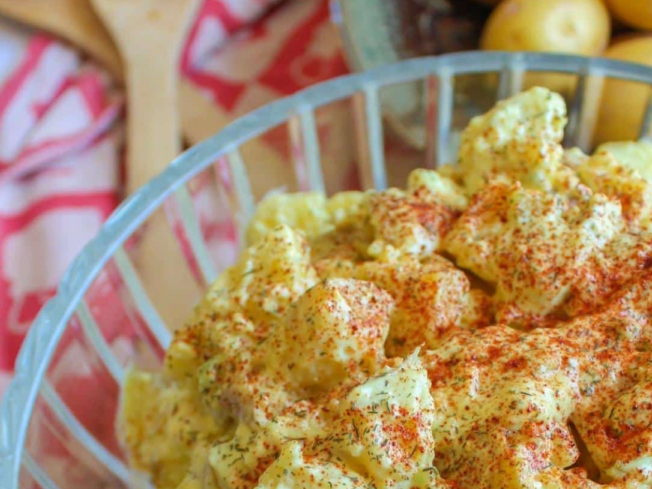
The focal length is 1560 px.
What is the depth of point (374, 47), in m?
0.693
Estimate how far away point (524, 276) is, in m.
0.516
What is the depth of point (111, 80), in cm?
72.2
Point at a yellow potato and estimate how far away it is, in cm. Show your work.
Position in the image: (549, 18)
Edge pixels: (484, 26), (609, 14)
Size in the image = √((609 − 484)² + (26 − 14)²) = 126 px
Physical size ≈ 5.4 cm
Distance from the camera = focal length × physical size ÷ size in the image = 1560 × 5.4 ÷ 126 = 66.9 cm
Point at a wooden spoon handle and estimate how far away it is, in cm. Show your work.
Position in the image: (150, 116)
Edge pixels: (146, 181), (155, 47)
Size in the image = √((155 − 146)² + (181 − 47)²) = 134 px
Physical size ≈ 6.0 cm
Distance from the camera = focal length × physical size ÷ size in the image = 1560 × 6.0 ÷ 134 = 69.9 cm
